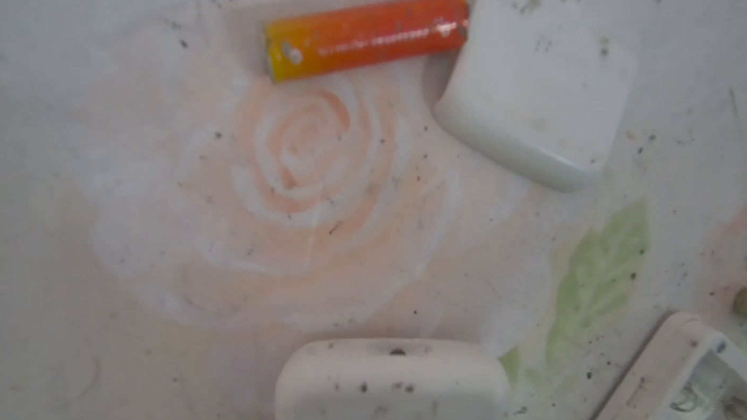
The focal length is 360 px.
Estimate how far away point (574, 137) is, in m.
0.091
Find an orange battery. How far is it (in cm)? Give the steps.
Position in the image: (327, 41)
Edges: (266, 53), (468, 15)
Span in pixels = √((468 - 266)² + (53 - 15)²) = 206 px
Physical span ≈ 4.1 cm
Depth = focal length × physical span / span in pixels = 360 × 4.1 / 206 = 7.2 cm
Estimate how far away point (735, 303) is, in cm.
12.9
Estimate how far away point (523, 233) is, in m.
0.100
